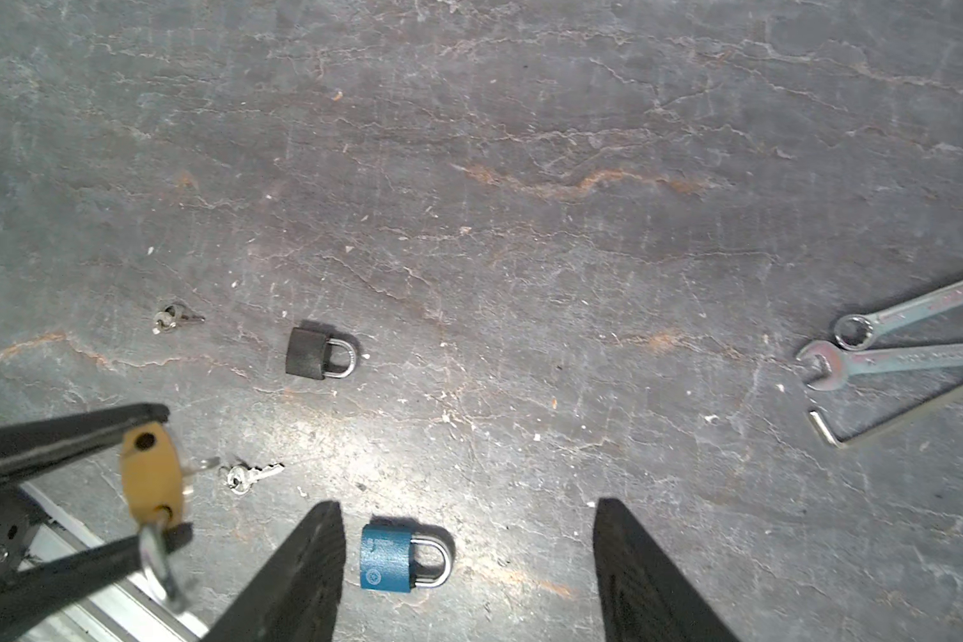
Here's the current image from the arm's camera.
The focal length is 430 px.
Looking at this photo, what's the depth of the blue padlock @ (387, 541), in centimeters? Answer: around 29.0 centimeters
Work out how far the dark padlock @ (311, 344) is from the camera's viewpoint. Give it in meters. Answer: around 0.309 meters
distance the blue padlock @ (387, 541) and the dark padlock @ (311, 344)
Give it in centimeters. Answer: around 13.7 centimeters
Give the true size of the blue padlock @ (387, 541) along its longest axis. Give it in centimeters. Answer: around 6.2 centimeters
